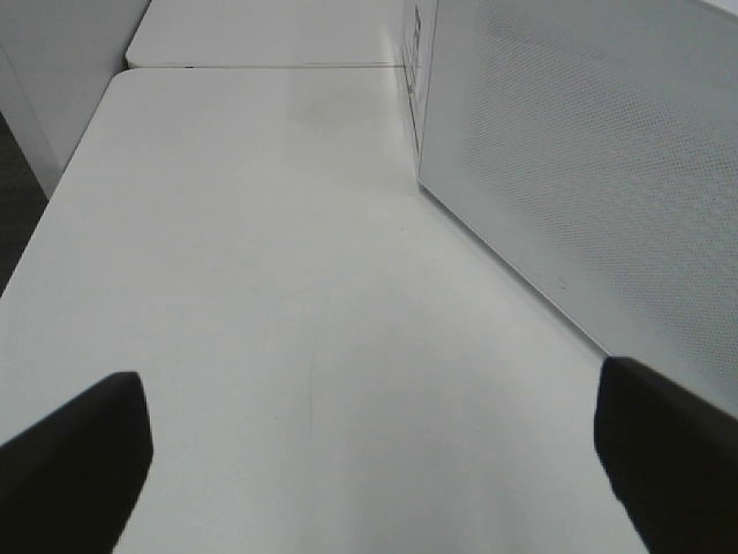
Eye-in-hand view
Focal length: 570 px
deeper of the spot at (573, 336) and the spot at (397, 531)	The spot at (573, 336)
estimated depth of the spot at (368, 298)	45.6 cm
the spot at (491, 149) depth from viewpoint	43.5 cm
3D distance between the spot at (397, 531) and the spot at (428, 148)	31.2 cm
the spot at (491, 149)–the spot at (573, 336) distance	15.5 cm
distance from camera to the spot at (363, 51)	72.7 cm
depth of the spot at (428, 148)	50.9 cm
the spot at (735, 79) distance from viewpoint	26.5 cm
